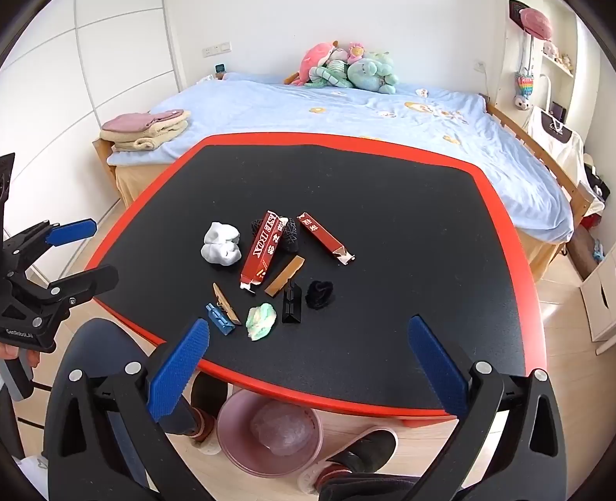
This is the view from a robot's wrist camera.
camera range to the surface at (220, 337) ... 22.6 centimetres
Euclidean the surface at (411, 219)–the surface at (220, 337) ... 29.4 centimetres
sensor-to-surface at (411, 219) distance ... 32.5 centimetres
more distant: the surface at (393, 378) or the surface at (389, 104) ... the surface at (389, 104)
